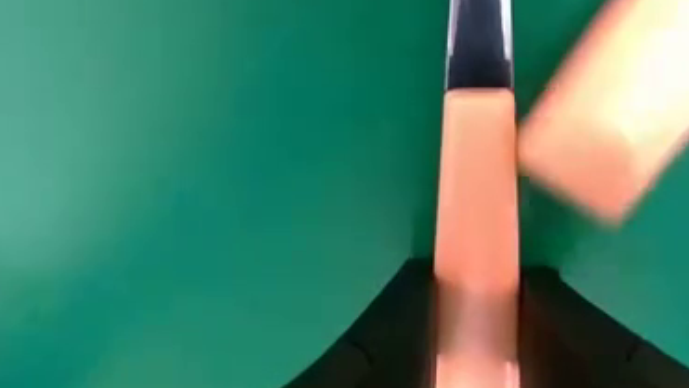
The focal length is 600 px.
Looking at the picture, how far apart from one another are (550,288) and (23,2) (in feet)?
0.304

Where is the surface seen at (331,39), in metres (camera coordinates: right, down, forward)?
(-0.002, -0.023, 0.088)

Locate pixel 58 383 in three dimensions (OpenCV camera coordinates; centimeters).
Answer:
(-5.9, 4.0, 13.4)

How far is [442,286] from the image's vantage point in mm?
93

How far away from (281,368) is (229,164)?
0.043m

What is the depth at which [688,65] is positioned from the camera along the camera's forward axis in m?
0.073

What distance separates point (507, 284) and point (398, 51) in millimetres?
39

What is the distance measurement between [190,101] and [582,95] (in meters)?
0.060

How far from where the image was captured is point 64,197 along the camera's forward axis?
0.369 feet

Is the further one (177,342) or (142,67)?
(177,342)

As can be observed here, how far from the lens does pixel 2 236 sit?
11.9 centimetres

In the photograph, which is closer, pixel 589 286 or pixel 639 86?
pixel 639 86

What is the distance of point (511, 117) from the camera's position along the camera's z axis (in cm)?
8.4

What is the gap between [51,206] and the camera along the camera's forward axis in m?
0.114

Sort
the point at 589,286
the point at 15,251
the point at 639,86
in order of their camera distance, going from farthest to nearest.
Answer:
the point at 15,251 > the point at 589,286 > the point at 639,86

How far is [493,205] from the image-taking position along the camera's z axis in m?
0.088

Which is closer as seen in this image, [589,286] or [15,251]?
[589,286]

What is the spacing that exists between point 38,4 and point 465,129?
2.71 inches

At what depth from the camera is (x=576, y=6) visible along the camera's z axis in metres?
0.081

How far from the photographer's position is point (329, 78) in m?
0.091

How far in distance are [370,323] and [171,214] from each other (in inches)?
1.84

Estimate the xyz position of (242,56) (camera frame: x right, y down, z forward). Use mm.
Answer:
(-15, -21, 92)

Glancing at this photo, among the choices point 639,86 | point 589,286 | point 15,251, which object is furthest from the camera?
point 15,251
